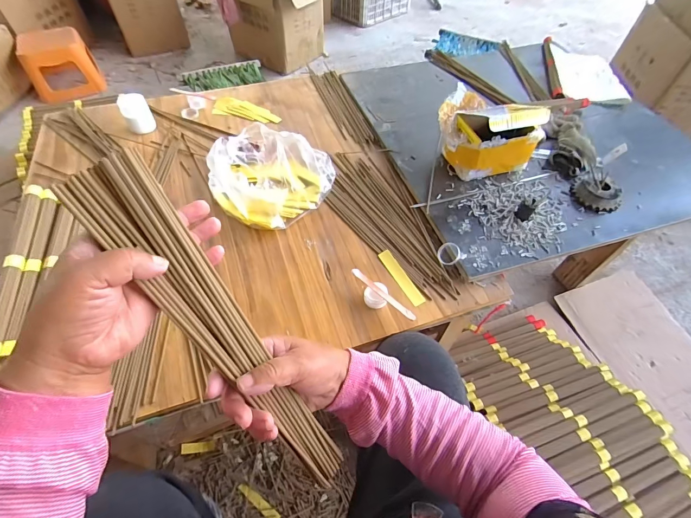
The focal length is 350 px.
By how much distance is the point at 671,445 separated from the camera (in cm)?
66.0

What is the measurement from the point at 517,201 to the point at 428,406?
18.61 inches

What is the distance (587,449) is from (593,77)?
0.938 m

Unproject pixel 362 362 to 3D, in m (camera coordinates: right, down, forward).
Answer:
(0.017, 0.101, 0.338)

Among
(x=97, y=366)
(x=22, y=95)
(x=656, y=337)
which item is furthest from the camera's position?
(x=22, y=95)

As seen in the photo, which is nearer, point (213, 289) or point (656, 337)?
point (213, 289)

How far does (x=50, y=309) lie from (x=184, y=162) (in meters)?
0.588

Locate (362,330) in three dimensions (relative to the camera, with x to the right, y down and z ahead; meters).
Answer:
(0.025, 0.107, 0.524)

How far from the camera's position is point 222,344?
0.900 ft

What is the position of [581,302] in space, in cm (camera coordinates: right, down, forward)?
(68.2, 12.5, 100.7)

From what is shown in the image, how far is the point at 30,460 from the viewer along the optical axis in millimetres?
200

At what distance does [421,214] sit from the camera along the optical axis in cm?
65.0

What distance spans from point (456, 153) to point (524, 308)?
597 mm

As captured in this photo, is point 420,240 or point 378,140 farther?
point 378,140

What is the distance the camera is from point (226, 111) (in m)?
0.838

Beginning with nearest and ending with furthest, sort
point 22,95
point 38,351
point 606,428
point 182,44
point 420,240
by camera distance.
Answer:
1. point 38,351
2. point 420,240
3. point 606,428
4. point 22,95
5. point 182,44

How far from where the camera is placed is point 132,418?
1.440 ft

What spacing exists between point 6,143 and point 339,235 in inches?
66.00

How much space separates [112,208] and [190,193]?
469mm

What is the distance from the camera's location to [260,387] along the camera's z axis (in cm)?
27.3

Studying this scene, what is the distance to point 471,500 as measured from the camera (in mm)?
312

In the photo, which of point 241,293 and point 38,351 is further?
point 241,293

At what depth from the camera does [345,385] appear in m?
0.324
